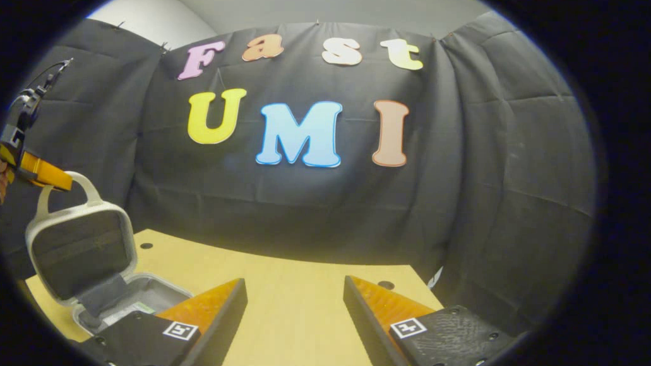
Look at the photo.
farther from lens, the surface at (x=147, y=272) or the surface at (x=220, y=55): surface at (x=220, y=55)
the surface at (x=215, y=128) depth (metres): 0.752
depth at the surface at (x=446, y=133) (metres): 0.698
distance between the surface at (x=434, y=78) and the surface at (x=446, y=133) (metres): 0.311
